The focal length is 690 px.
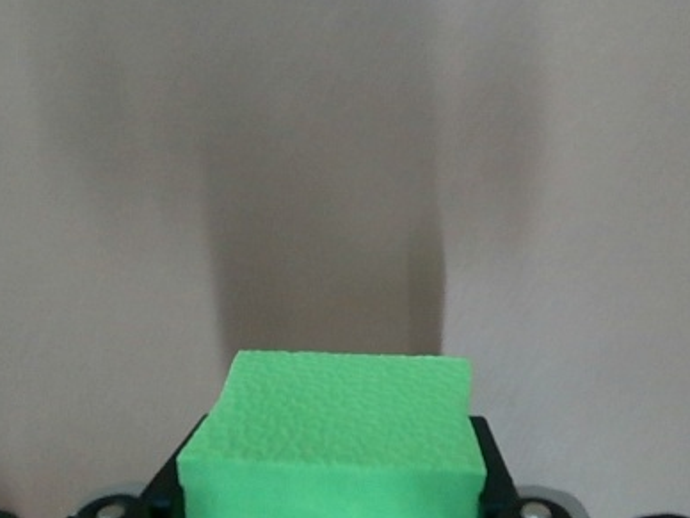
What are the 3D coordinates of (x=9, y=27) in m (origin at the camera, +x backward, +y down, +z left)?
(-0.200, -0.067, 0.097)

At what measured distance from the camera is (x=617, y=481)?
0.715ft

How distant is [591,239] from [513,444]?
0.227 ft

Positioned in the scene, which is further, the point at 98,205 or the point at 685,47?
the point at 98,205

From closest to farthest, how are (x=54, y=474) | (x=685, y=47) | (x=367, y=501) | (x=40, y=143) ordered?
1. (x=367, y=501)
2. (x=685, y=47)
3. (x=40, y=143)
4. (x=54, y=474)

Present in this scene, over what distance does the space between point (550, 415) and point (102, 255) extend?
146 millimetres

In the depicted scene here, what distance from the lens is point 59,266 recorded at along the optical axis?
0.22 m

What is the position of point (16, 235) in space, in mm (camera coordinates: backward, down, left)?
(-215, -7, 100)

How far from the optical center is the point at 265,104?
0.653 ft

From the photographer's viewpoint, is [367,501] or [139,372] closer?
[367,501]

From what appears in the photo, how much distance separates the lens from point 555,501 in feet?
0.39

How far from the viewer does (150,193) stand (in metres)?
0.21

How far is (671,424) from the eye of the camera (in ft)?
0.70

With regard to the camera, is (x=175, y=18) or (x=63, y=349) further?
(x=63, y=349)

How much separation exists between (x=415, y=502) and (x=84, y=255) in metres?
0.13

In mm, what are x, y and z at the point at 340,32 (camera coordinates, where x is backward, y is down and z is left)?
(-193, -64, 1)

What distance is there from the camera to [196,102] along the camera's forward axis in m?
0.20

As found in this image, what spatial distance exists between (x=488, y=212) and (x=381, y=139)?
38mm

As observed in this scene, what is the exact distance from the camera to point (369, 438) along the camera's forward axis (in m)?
0.14

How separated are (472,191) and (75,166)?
11.8 centimetres

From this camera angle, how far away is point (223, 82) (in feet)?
0.65

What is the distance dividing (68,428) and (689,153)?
209mm

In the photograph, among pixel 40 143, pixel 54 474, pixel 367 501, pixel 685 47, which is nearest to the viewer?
pixel 367 501
